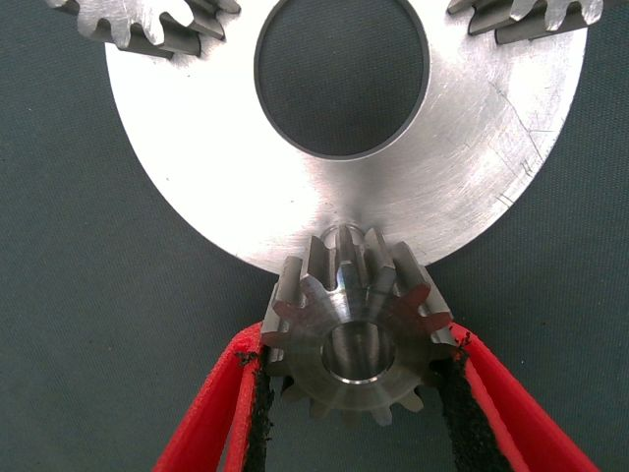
Judging by depth only, is the spot at (204, 316) nearer to the viewer than the spot at (477, 370)?
Options: Yes | No
No

